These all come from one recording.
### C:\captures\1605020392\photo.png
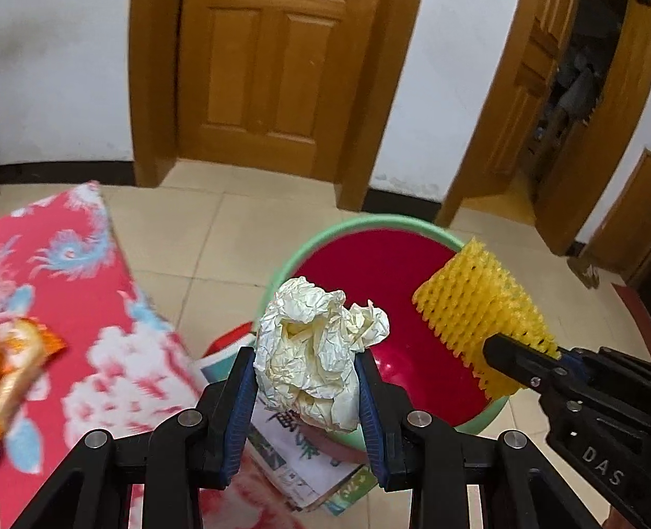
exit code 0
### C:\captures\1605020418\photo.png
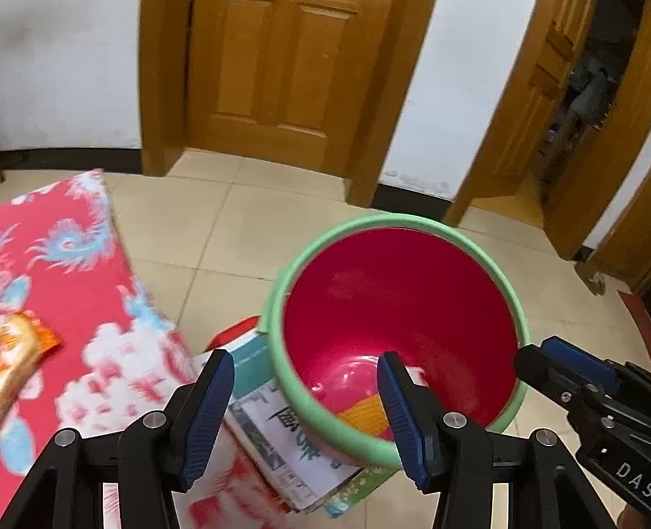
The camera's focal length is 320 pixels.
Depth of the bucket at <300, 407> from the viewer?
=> Estimated at 20.4 cm.
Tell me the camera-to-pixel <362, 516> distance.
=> The depth is 54.4 cm.
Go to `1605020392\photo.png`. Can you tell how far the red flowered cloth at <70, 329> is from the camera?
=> The depth is 17.9 cm.
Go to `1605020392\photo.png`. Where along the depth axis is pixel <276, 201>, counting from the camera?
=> Approximately 131.4 cm.
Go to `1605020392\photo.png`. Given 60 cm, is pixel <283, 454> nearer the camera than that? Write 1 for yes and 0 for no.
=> 1
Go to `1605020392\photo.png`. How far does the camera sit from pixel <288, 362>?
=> Roughly 10.8 cm.
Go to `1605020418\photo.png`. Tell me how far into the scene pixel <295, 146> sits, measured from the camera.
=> Depth: 138.8 cm.
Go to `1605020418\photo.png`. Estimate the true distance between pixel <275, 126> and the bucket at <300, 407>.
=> Somewhere around 134.4 cm.
